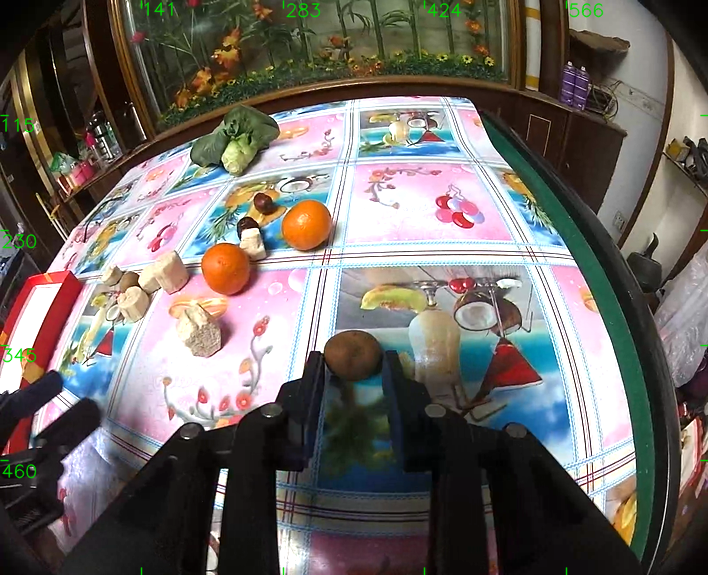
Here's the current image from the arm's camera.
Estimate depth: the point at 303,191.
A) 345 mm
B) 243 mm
B
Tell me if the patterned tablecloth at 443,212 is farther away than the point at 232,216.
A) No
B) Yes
A
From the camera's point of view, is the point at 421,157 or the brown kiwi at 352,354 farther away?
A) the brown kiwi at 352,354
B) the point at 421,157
B
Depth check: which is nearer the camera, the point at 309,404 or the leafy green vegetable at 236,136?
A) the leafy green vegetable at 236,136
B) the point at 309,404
B
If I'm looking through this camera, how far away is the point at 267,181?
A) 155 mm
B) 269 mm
B
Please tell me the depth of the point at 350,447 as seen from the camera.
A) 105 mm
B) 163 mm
A
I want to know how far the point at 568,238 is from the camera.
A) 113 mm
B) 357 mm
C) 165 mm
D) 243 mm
C
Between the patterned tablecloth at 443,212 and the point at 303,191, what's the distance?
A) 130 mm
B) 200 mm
A
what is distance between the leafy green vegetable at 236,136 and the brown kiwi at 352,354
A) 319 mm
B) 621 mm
A
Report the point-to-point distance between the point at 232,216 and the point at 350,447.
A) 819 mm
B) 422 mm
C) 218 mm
C
